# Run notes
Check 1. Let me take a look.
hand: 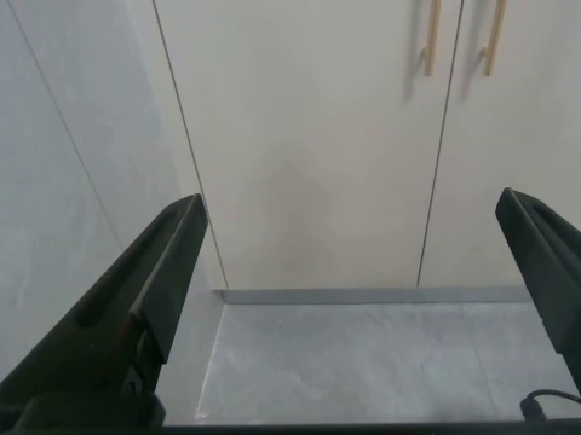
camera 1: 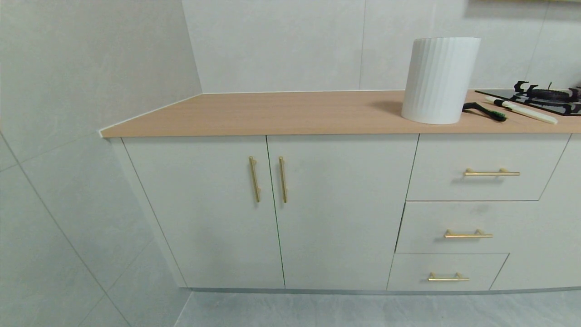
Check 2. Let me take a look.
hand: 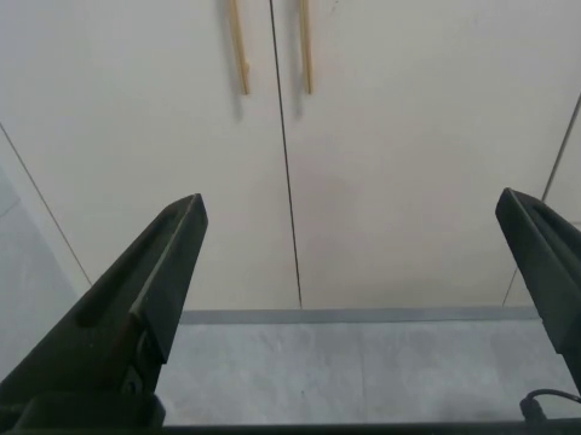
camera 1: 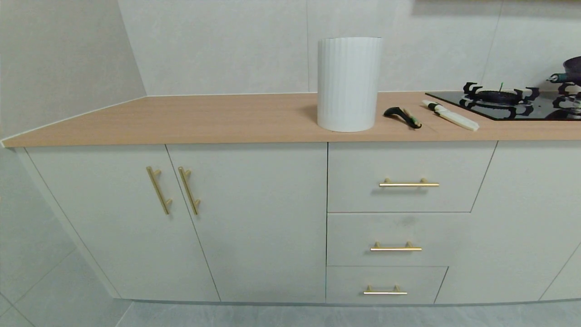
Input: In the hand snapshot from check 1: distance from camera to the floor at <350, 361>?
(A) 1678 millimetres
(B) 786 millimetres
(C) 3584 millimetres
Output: B
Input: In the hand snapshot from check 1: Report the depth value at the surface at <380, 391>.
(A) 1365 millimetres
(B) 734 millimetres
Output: B
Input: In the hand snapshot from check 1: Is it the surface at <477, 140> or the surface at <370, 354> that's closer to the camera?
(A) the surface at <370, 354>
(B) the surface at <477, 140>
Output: B
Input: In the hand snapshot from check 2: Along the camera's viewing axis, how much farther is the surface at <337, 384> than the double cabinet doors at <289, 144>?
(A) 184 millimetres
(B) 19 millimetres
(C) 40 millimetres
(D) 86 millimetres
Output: A
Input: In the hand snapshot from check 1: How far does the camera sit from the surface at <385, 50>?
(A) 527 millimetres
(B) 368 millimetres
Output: A
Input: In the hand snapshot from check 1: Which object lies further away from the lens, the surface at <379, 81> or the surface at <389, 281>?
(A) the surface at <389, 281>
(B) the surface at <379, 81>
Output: A
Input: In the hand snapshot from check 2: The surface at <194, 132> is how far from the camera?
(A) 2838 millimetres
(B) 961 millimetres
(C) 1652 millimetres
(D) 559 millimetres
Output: D
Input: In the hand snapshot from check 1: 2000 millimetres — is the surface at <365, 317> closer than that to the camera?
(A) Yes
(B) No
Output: A
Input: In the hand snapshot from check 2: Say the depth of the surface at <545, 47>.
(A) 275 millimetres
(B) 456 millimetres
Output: B
